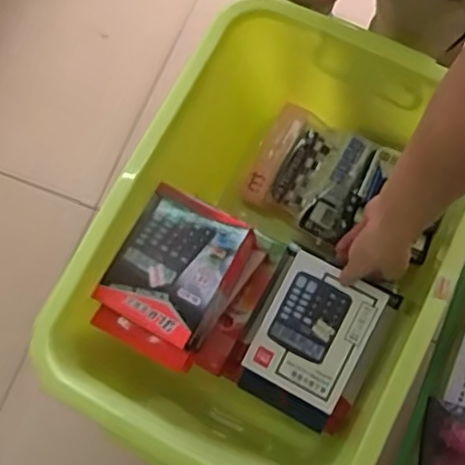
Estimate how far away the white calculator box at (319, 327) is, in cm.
75.2
